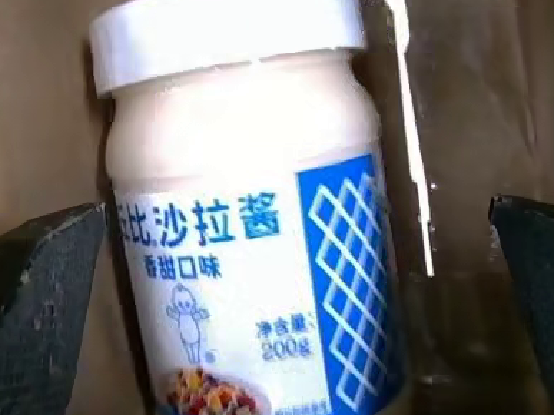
what is distance of the bottle at pixel [249, 255] to the camera
about 10.1 centimetres
From where this photo was taken, how far away is the spot at [136, 182]?
about 10.5 centimetres
So how far away from us is the spot at [224, 249] in this picture?
about 10.1 centimetres
Can you tell me whether the spot at [13, 305] or the spot at [271, 311] is closer to the camera?
the spot at [13, 305]
Compute the depth of the spot at [291, 33] in camera coordinates.
about 10.2 centimetres
How far away from the viewer does the spot at [279, 238] sit?
about 10.1 centimetres
From where this photo was taken, how far away is the spot at [405, 394]?
about 12.0 centimetres
